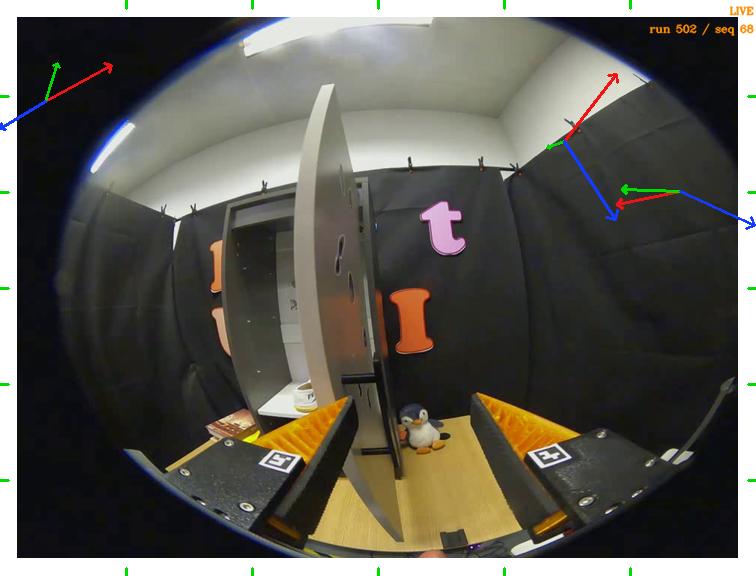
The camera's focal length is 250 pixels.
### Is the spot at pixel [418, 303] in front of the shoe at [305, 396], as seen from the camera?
No.

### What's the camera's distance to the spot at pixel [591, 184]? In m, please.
0.504

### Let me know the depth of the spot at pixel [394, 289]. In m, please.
0.956

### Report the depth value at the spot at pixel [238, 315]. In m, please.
0.564

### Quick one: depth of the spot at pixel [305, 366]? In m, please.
0.790

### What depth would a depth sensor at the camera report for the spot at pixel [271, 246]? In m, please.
0.800

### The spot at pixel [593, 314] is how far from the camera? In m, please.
0.577

